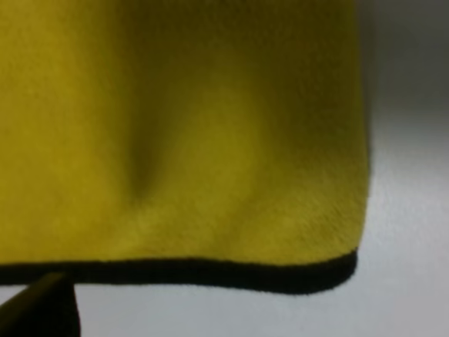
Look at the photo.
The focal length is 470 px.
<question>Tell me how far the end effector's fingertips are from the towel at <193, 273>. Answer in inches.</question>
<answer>2.4 in from the fingertips.</answer>
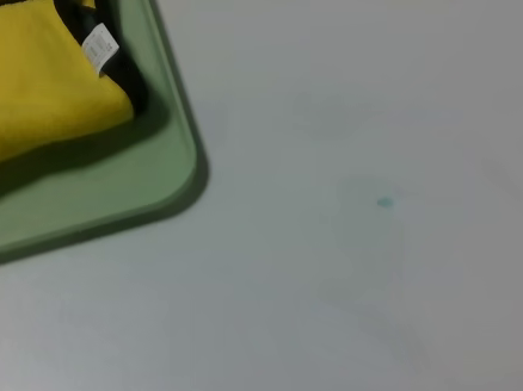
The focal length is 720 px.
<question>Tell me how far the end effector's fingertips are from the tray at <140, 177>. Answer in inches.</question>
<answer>12.9 in from the fingertips.</answer>
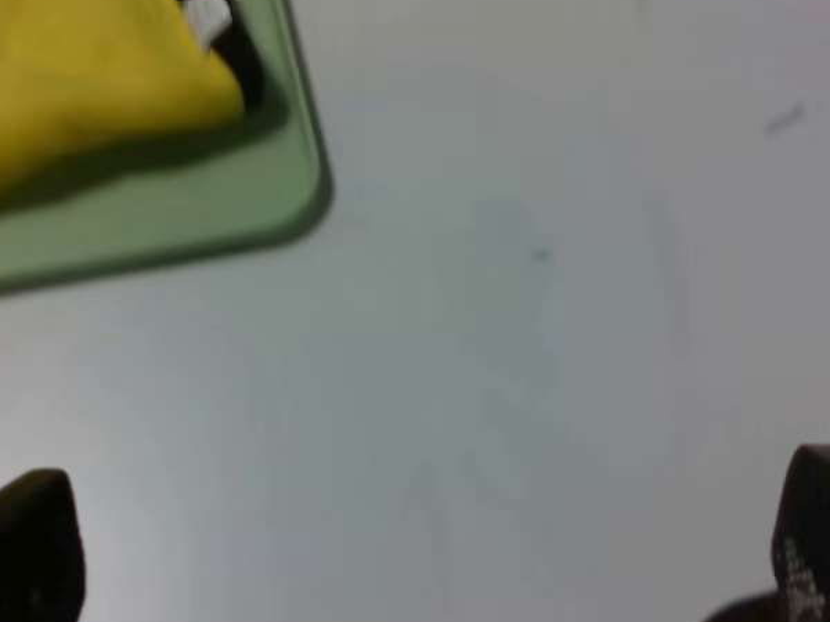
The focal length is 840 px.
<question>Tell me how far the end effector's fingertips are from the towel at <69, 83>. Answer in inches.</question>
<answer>13.1 in from the fingertips.</answer>
